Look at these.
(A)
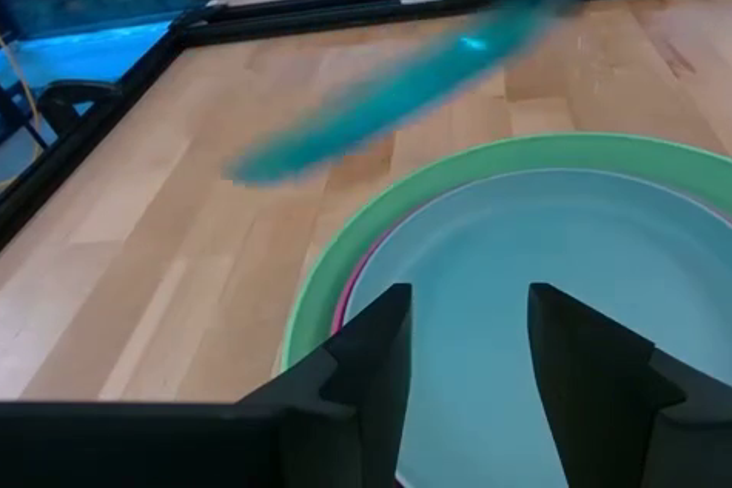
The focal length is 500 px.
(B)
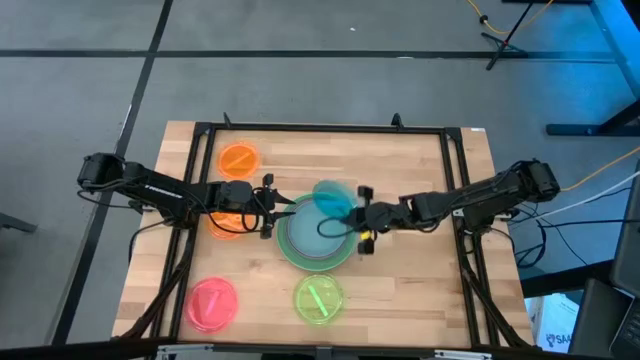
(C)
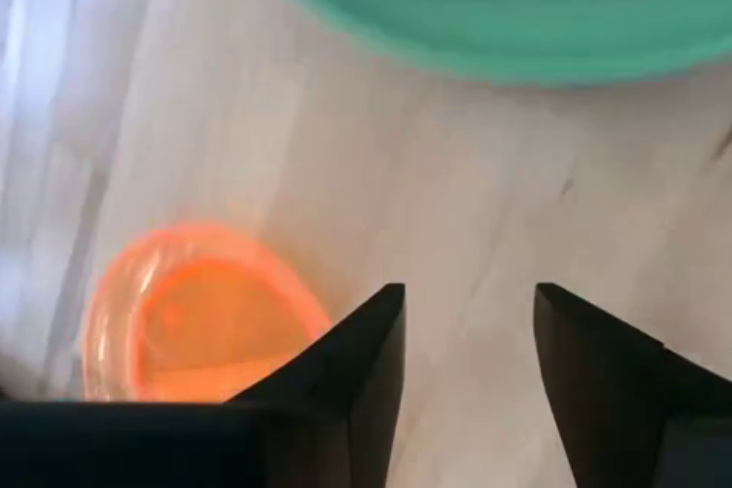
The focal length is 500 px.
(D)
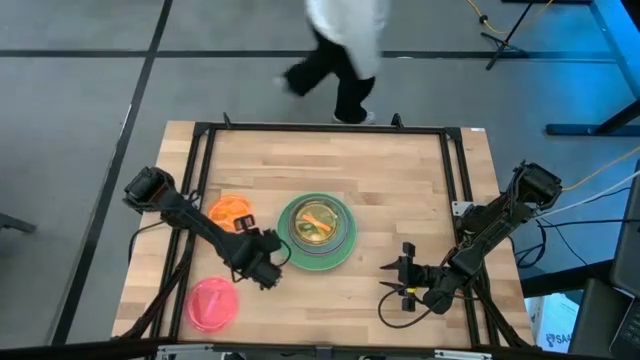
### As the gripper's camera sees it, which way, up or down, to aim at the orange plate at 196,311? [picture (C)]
down

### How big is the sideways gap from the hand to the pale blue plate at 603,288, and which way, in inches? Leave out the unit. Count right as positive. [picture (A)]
+3.1

